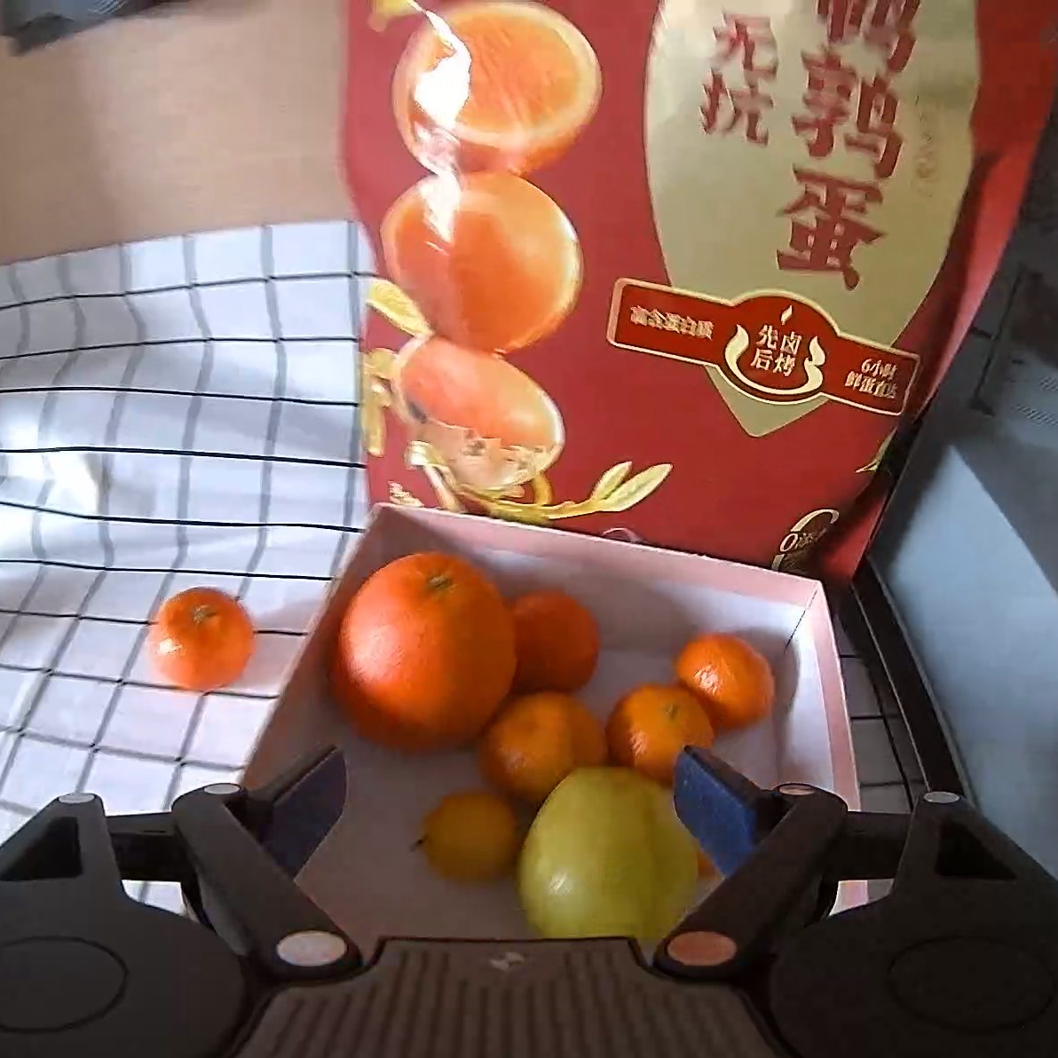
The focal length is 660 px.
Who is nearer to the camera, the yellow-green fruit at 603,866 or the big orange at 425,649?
The yellow-green fruit.
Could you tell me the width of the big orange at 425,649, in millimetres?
64 mm.
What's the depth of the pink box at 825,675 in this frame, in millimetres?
238 mm.
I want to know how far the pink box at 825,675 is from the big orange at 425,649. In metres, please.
0.154 m.
